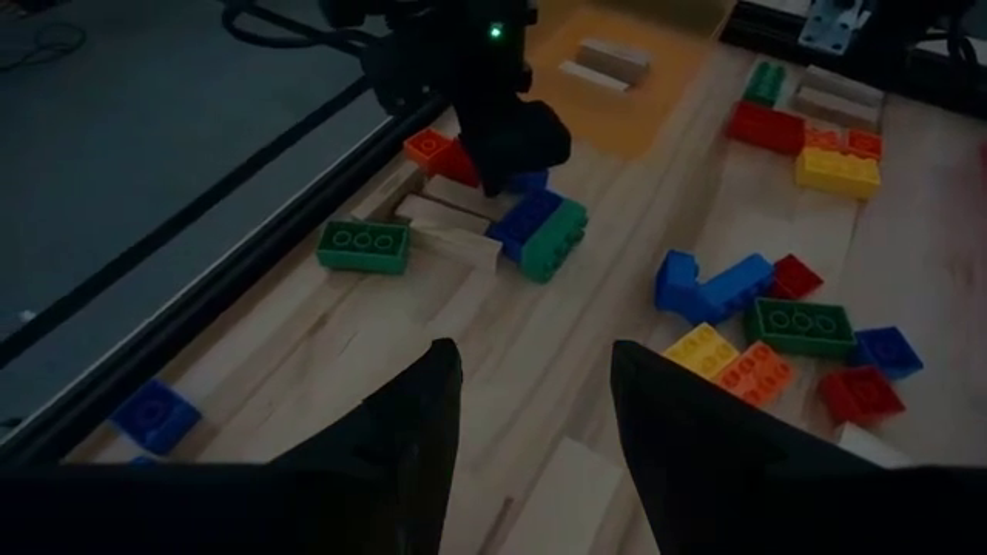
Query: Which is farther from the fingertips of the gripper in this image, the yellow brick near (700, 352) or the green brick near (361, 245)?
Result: the green brick
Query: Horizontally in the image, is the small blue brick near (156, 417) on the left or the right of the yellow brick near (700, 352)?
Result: left
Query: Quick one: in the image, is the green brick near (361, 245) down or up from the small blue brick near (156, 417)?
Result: up
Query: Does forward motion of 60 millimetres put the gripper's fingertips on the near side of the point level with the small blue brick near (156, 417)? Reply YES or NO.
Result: YES
